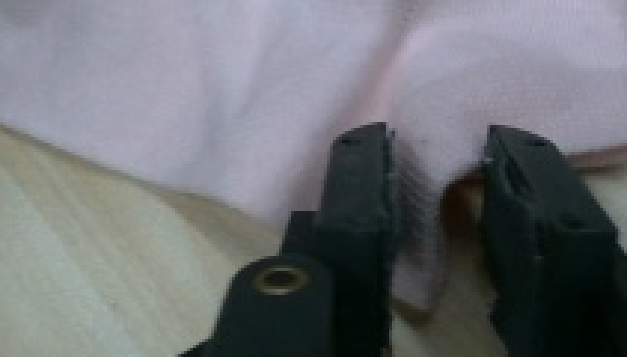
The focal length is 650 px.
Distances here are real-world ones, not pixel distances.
Operator: How long would a straight line from the spot at pixel (265, 301) to the spot at pixel (34, 90) be? A rough figure will do.
Robot: 9 cm or so.
Operator: Is the spot at pixel (574, 188) more remote from the camera than the spot at pixel (102, 188)?
Robot: no
Operator: If I'm looking through this camera, how far away is the spot at pixel (16, 138)? A rough figure will do.
Robot: Roughly 14 cm.
Operator: What's the distance to the spot at pixel (265, 301) from the camera position? A rough figure will do.
Robot: The camera is 7 cm from the spot at pixel (265, 301).
Operator: depth of the spot at pixel (34, 90) relative to the spot at pixel (509, 251), how much more
A rough figure will do.
Robot: Roughly 6 cm.
